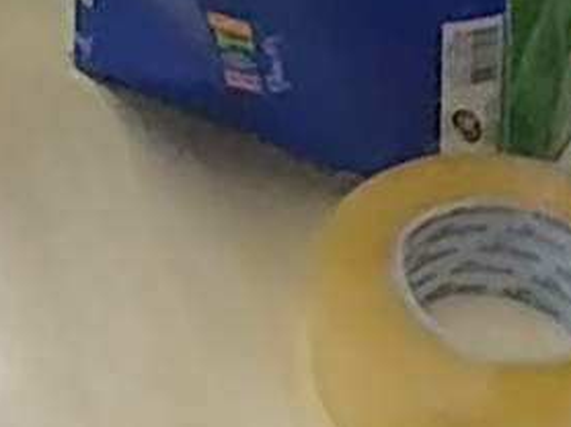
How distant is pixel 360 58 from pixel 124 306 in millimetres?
131

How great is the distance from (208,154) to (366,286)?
0.124m

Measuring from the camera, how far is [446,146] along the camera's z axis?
1.832 feet

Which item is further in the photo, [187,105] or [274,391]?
[187,105]

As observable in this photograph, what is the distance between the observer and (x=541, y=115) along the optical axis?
0.577 metres

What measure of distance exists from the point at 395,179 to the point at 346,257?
3.9 centimetres

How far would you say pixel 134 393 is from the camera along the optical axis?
0.524 metres

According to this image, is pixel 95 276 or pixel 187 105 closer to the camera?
pixel 95 276

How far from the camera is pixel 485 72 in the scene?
539 mm

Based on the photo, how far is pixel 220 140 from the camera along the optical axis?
61.2 centimetres

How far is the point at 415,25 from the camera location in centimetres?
52.8

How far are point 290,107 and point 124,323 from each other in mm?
110

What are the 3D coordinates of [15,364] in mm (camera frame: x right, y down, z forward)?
(-99, 55, 530)

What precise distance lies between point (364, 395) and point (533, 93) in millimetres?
148

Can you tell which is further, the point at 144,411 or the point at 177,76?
the point at 177,76

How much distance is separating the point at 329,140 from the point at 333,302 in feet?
0.289

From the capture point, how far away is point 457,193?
52.8cm

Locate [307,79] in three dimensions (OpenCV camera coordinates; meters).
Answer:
(0.009, -0.053, 0.561)

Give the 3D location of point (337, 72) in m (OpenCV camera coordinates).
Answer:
(0.020, -0.055, 0.551)

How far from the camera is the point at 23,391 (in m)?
0.523

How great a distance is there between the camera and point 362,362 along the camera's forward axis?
504 mm
